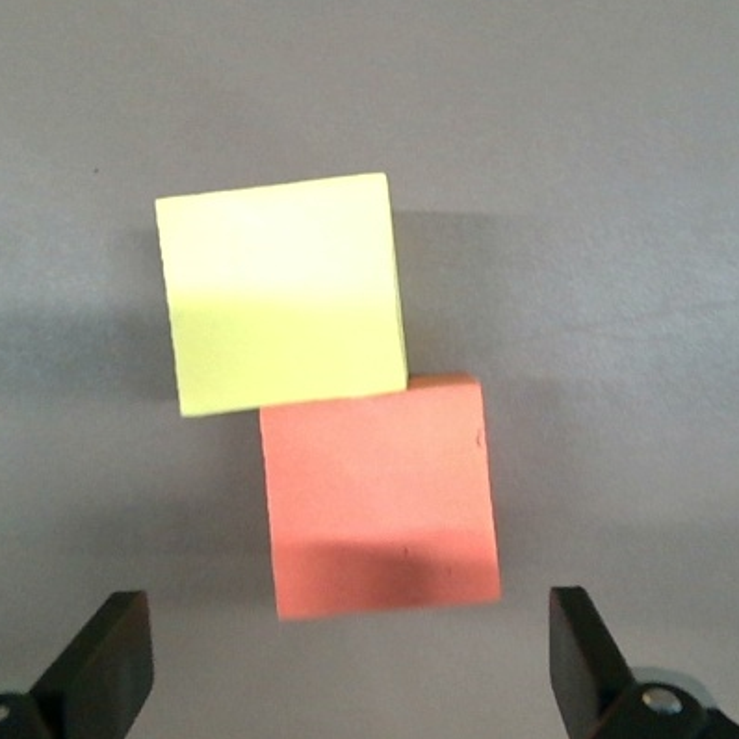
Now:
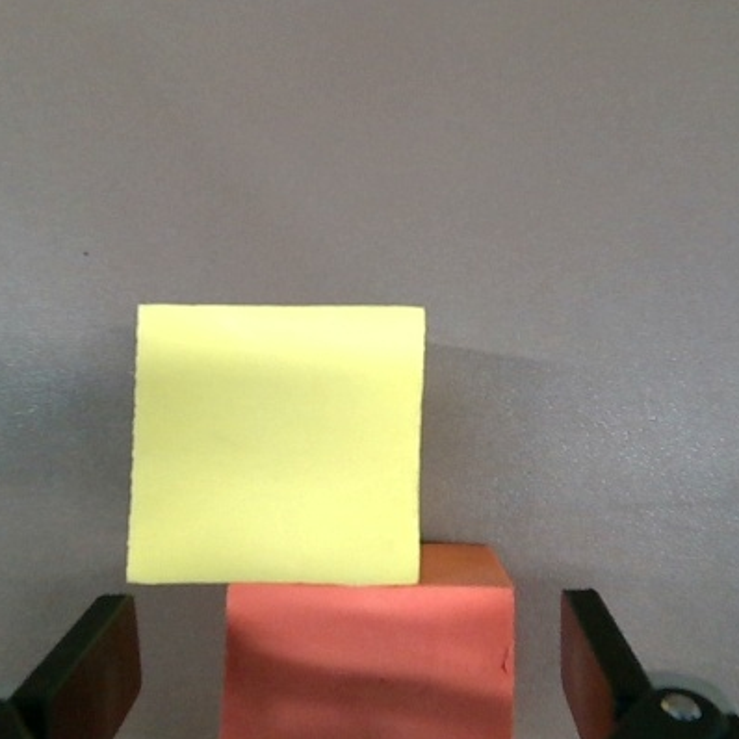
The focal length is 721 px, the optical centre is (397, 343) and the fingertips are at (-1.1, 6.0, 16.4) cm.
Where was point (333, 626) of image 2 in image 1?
[344, 430]
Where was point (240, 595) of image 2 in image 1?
[270, 417]
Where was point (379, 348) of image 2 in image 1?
[354, 207]
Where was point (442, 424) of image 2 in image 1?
[418, 277]
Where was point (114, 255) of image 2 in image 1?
[120, 168]
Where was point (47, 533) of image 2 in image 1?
[105, 407]
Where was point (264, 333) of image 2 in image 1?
[258, 208]
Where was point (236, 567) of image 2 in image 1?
[264, 394]
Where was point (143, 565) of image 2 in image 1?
[192, 401]
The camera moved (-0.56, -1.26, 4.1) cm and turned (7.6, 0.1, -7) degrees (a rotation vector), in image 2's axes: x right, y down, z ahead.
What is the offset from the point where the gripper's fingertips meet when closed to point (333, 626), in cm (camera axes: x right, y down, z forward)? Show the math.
In image 1: (344, 430)
Lens distortion: small
Without the rotation = (344, 430) rotated by (-7.6, -0.1, 7) degrees = (325, 522)
Parallax in y = 522 - 626 = -104 px
Pixels from centre = 522 - 343 = 179 px
Depth = (focal length * move down - pixels from centre * move ahead) / parallax = (721 * (-1.26) - 179 * 4.1) / (-104) = (-908.46 - 733.9) / (-104) = -1642.36 / (-104) = 15.8 cm
Right of the camera = (x - centre x) * depth / focal length = (333 - 397) * 15.8 / 721 = -1.4 cm
Down from the camera = (y - centre y) * depth / focal length = (626 - 343) * 15.8 / 721 = 6.2 cm
Offset = (right, down, depth) - fingertips = (-1.4, 6.2, 15.8) - (-1.1, 6.0, 16.4) = (-0.3, 0.2, -0.6) cm
Is that point where the fingertips would close? yes
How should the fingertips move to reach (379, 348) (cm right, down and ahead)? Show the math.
In image 1: (354, 207)
Lens distortion: small
Without the rotation = (354, 207) rotated by (-7.6, -0.1, 7) degrees = (364, 300)
Parallax in y = 300 - 348 = -48 px
Pixels from centre = 300 - 343 = -43 px
Depth = (focal length * move down - pixels from centre * move ahead) / parallax = (721 * (-1.26) - (-43) * 4.1) / (-48) = (-908.46 - (-176.3)) / (-48) = -732.16 / (-48) = 15.3 cm
Right of the camera = (x - centre x) * depth / focal length = (379 - 397) * 15.3 / 721 = -0.4 cm
Down from the camera = (y - centre y) * depth / focal length = (348 - 343) * 15.3 / 721 = 0.1 cm
Offset = (right, down, depth) - fingertips = (-0.4, 0.1, 15.3) - (-1.1, 6.0, 16.4) = (0.7, -5.9, -1.1) cm
Is that point where the fingertips would close? no
